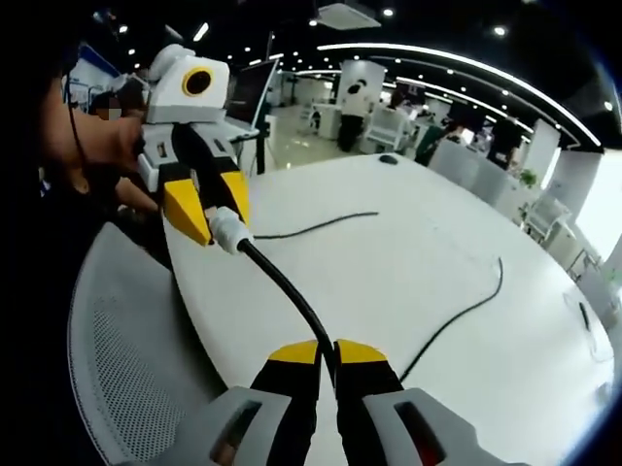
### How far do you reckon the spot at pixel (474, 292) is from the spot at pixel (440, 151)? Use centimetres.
92.5

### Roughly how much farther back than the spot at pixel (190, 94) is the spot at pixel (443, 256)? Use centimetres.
32.0

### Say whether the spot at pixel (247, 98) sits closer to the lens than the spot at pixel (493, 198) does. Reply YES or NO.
YES

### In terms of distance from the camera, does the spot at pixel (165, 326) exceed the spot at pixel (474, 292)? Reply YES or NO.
NO

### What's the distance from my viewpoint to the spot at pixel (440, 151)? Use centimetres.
94.6

